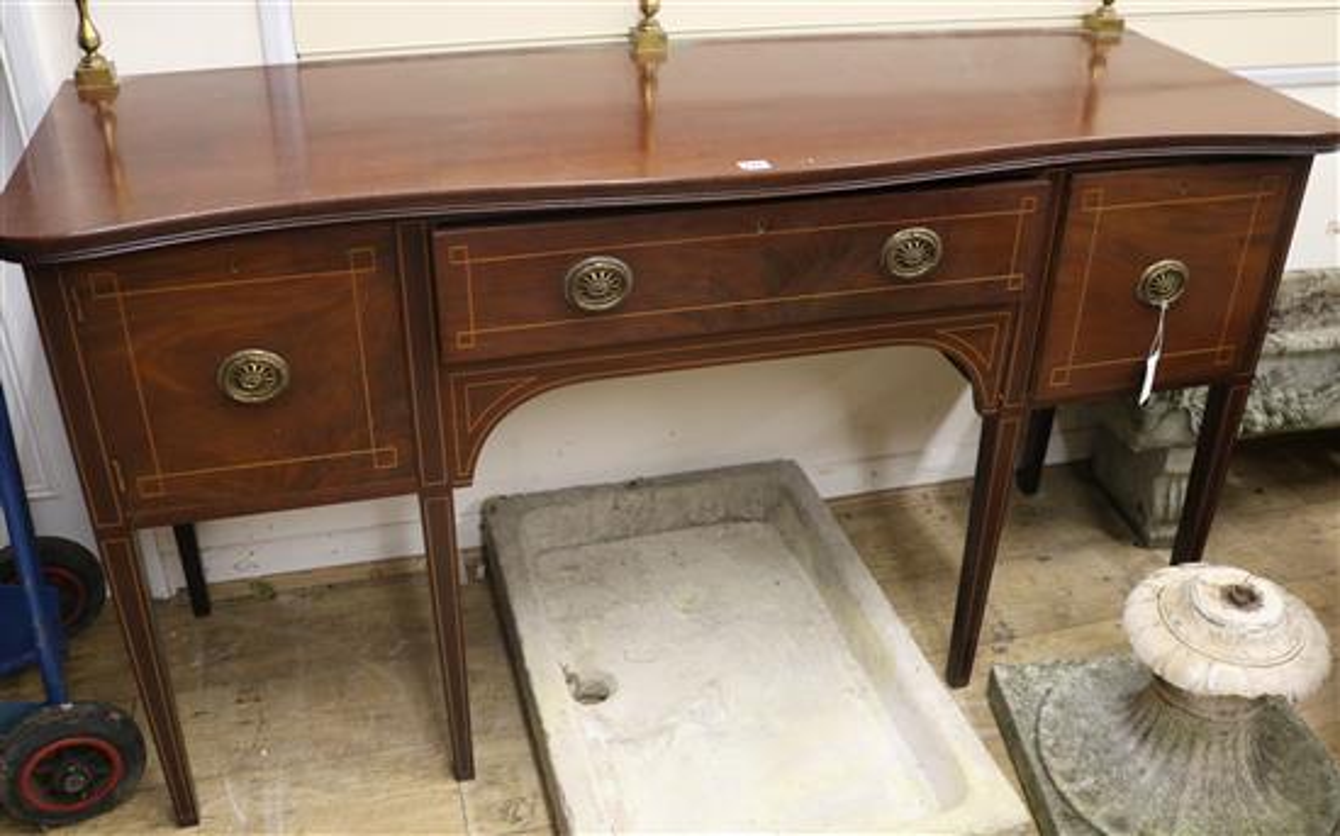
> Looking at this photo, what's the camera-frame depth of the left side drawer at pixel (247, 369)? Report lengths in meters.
About 2.19 meters.
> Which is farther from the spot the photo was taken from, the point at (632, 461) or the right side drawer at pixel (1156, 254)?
The point at (632, 461).
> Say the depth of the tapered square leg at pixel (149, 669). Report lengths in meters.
About 2.39 meters.
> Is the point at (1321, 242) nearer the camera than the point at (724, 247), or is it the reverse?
The point at (724, 247).
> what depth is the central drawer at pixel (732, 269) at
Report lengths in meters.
About 2.29 meters.
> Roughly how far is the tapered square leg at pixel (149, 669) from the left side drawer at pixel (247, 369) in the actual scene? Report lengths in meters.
About 0.44 meters.
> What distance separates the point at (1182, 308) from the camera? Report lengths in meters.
About 2.51 meters.
